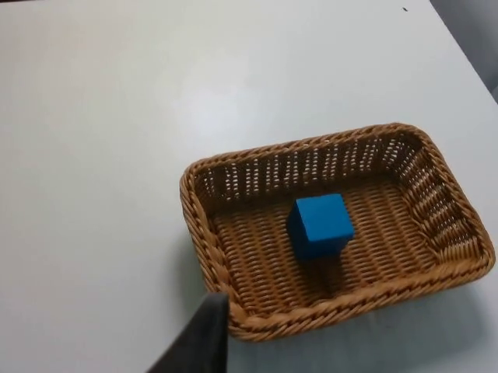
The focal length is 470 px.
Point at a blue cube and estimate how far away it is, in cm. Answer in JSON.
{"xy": [320, 229], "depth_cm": 47.1}
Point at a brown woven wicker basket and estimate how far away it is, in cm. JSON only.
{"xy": [421, 242], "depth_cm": 54.6}
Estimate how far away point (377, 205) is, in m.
0.56
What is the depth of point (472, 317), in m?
0.52
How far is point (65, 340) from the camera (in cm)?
44.7
